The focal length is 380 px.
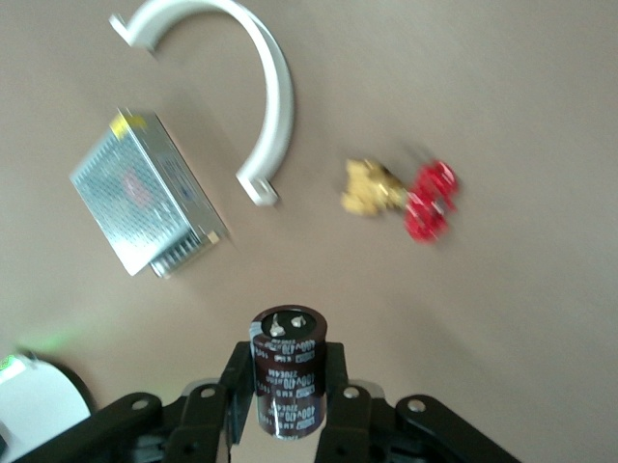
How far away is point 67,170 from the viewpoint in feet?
1.34

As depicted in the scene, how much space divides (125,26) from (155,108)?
0.220 ft

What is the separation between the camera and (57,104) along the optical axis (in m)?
0.39

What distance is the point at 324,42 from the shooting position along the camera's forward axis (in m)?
0.27

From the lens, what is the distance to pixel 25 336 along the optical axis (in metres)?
0.52

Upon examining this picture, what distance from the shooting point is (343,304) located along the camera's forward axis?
1.029ft

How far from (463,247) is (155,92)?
0.964 ft

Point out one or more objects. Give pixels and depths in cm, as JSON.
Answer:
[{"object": "red valve", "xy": [429, 200], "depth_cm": 22.8}, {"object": "white bracket", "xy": [279, 106], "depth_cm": 26.9}, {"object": "power supply", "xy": [145, 202], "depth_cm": 32.7}, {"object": "capacitor", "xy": [288, 362], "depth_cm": 13.7}]

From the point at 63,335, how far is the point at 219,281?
0.28 m

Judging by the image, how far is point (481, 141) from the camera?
0.798ft

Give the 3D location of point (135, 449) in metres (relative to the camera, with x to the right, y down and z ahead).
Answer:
(-0.050, 0.060, 0.104)

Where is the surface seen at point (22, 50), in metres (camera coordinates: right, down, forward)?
(-0.303, -0.194, 0.390)

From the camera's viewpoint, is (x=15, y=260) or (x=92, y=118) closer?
(x=92, y=118)

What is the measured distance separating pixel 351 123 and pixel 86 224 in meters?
0.32

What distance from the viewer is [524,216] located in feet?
0.80

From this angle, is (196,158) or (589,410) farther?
(196,158)

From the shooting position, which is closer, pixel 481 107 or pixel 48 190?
pixel 481 107

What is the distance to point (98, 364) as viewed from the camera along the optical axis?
1.550 feet
